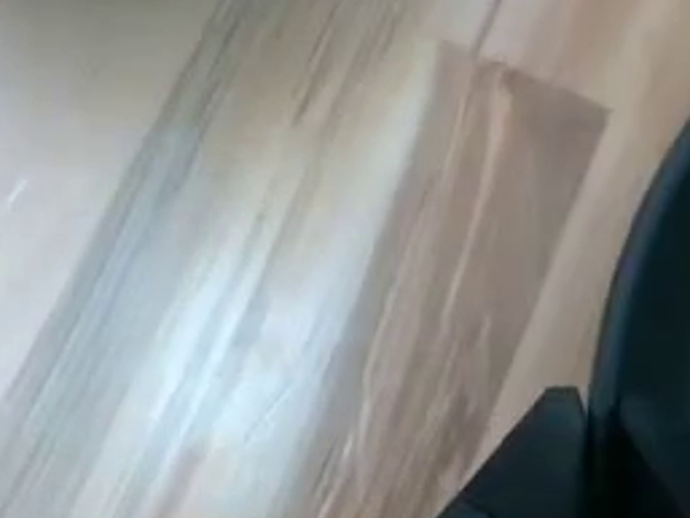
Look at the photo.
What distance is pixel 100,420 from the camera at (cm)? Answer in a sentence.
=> From where the picture was taken, pixel 100,420 is about 17.9 cm away.
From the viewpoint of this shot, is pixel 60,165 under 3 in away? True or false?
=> false
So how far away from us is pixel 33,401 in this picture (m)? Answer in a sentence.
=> Relative to the camera, pixel 33,401 sits at a depth of 0.181 m.
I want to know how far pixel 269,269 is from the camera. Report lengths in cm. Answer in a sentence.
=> The depth of pixel 269,269 is 18.3 cm.
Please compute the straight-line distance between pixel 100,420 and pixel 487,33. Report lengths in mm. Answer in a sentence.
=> Pixel 100,420 and pixel 487,33 are 114 mm apart.
